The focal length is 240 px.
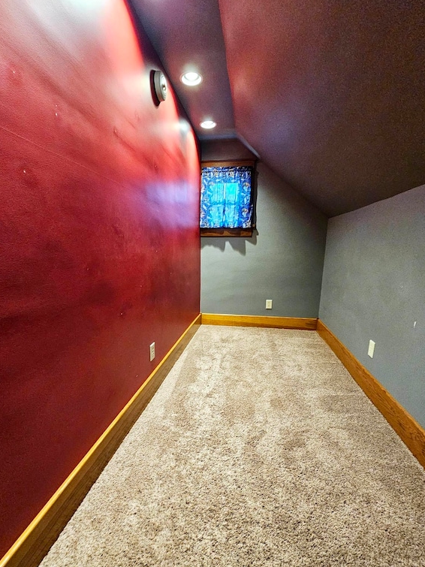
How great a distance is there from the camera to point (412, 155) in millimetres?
1256

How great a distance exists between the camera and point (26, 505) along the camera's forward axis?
2.37 ft

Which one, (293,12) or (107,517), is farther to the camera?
(293,12)

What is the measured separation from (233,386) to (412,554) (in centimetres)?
116

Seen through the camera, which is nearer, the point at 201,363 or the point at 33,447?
the point at 33,447

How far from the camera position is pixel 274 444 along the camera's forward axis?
1261 mm

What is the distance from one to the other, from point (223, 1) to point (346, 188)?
1435 mm

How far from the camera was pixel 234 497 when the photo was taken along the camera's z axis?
97 cm

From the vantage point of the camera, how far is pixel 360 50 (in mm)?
1006

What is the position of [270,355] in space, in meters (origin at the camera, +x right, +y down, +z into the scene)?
(0.57, 0.72, 2.36)

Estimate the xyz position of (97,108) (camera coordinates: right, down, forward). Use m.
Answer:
(-0.50, -0.76, 1.10)

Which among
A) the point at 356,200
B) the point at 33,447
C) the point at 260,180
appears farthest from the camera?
the point at 260,180

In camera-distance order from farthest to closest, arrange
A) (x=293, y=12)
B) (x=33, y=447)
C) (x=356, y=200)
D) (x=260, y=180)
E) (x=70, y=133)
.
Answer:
(x=260, y=180) > (x=356, y=200) > (x=293, y=12) > (x=70, y=133) > (x=33, y=447)

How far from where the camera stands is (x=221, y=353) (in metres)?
2.39

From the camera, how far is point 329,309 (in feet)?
9.19

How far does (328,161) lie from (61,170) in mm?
1836

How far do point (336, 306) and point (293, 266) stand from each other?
76 centimetres

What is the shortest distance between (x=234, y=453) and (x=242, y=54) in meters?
2.28

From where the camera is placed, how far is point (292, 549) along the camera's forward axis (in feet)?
2.60

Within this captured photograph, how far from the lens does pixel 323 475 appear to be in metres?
1.08

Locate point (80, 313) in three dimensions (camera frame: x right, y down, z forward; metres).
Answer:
(-0.55, 0.13, 0.99)

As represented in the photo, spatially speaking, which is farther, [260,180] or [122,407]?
[260,180]

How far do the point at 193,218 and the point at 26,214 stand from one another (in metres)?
2.22
